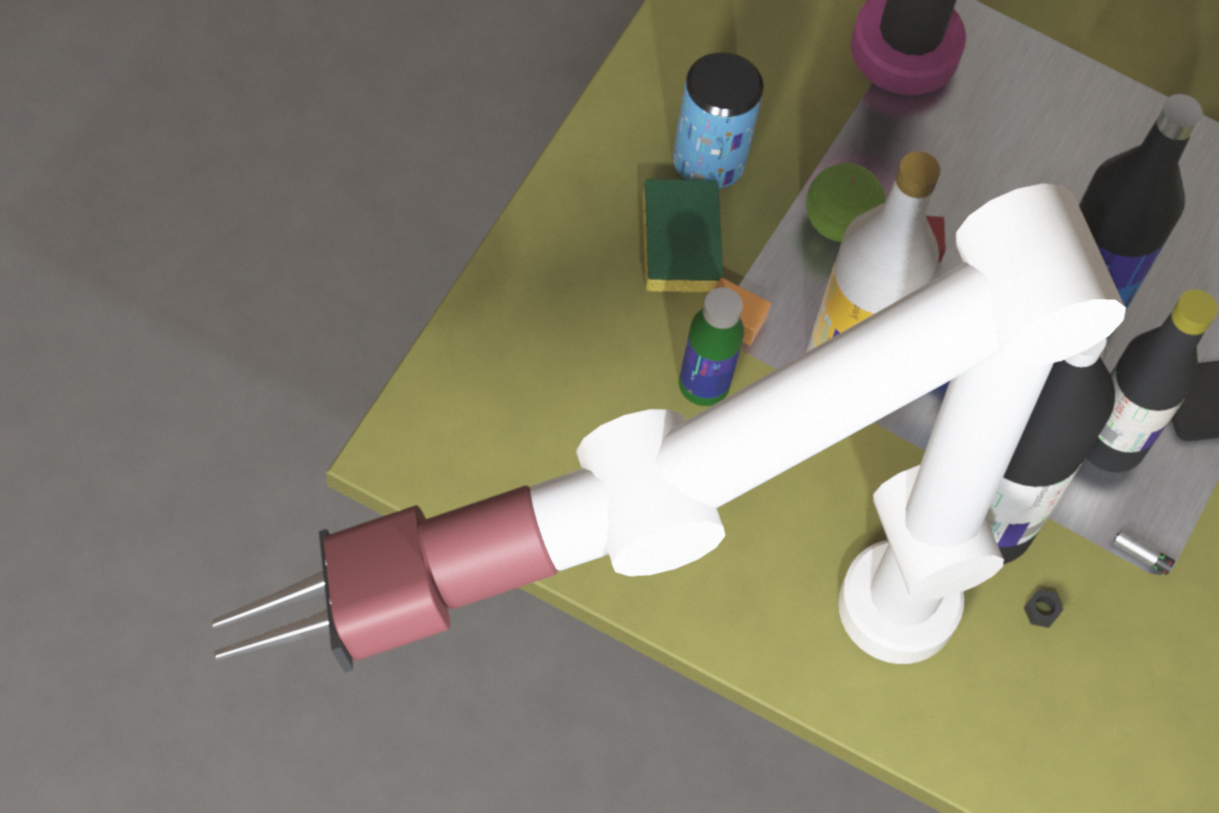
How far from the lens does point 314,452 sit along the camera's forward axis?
9.125 ft

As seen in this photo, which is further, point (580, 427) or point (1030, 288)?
point (580, 427)

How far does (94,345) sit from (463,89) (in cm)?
63.6

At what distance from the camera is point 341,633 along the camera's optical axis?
1336 mm

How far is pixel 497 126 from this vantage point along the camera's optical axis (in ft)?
9.937

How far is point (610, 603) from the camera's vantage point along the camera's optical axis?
1733mm

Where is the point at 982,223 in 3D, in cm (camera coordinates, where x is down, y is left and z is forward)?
(-10.6, -21.5, 124.9)

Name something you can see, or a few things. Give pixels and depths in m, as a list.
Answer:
- bottle (712, 348): 1.732 m
- can (717, 118): 1.815 m

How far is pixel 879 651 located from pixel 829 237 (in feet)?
1.249

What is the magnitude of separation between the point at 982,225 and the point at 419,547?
40.1cm

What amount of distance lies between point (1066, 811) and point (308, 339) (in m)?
1.451

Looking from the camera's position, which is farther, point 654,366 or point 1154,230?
point 654,366

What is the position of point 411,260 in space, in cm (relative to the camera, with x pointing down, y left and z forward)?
(-19.7, 26.7, 292.1)

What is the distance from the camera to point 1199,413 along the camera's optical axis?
184.1 cm

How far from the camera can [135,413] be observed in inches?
109.76

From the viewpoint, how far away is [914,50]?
1.951 meters

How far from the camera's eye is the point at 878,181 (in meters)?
1.872
